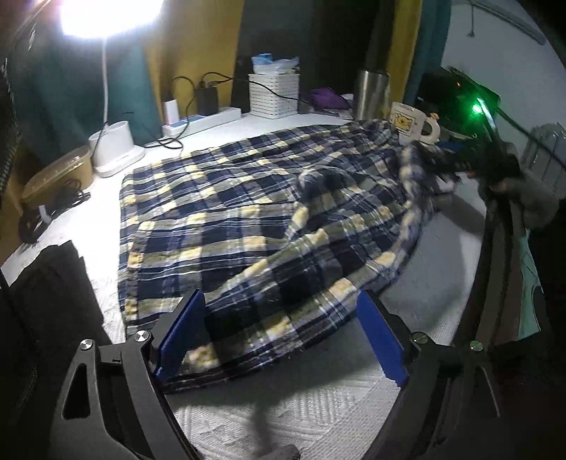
Q1. Order point (365, 266) and point (394, 127) by distance to the camera: which is closest?
A1. Should be point (365, 266).

Q2. Order point (235, 219) and point (246, 290) by distance to the camera: which is closest?
A2. Should be point (246, 290).

Q3. Order point (205, 269) and point (285, 369) by distance to the camera: which is closest?
A3. Should be point (285, 369).

Q4. Is point (132, 249) out past 30 centimetres from the camera? True or false?
A4. False.

Q5. Judging from the image, how far is point (246, 290) from point (365, 266)?
A5. About 9.2 centimetres apart.

